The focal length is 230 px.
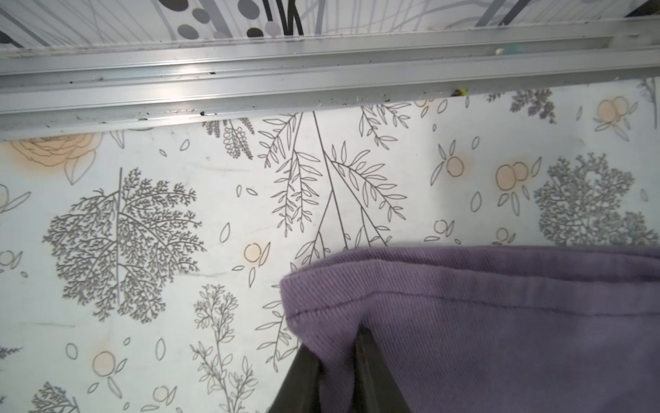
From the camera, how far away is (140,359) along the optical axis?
0.327 ft

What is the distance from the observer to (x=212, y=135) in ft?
0.353

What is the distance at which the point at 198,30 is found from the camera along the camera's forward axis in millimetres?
152

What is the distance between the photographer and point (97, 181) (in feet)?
0.340

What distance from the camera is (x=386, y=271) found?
100 millimetres

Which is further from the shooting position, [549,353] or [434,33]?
[434,33]

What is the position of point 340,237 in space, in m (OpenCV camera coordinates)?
(0.004, 0.013, 0.106)

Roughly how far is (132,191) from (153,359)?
7.0 cm

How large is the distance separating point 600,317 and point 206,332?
0.176 m

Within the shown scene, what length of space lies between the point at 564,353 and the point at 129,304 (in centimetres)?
19.5

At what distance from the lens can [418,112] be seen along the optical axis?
0.113 m

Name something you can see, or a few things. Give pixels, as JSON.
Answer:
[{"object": "stitched hem", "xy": [466, 288]}, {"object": "metal rail", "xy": [321, 71]}]

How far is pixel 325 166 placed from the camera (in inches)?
4.29

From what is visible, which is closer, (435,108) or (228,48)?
(435,108)

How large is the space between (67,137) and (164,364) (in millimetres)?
105

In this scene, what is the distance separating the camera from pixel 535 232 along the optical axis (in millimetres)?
110

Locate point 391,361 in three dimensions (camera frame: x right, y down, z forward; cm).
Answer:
(2.5, 6.1, 9.7)

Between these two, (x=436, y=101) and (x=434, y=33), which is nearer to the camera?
(x=436, y=101)
